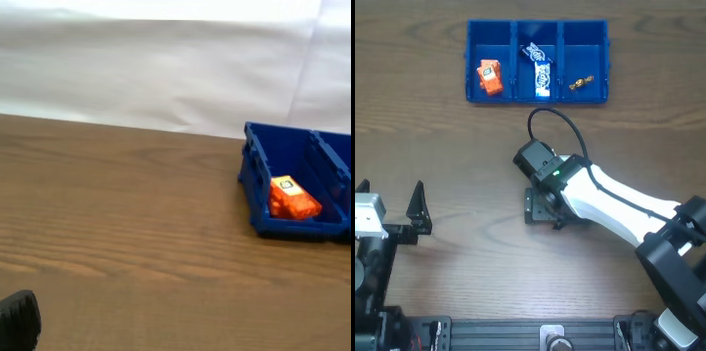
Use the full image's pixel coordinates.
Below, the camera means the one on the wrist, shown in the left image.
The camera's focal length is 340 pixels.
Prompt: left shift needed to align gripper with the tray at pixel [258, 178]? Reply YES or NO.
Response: NO

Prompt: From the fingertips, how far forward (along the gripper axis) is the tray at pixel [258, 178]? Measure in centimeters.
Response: 29.6cm from the fingertips.

